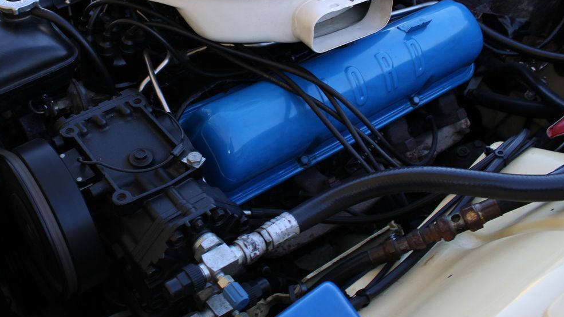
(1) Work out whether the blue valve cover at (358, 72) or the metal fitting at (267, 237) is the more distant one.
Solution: blue valve cover
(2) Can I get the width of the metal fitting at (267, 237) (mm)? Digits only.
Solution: 25
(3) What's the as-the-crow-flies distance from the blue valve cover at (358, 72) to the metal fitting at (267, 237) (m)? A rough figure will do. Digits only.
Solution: 0.25
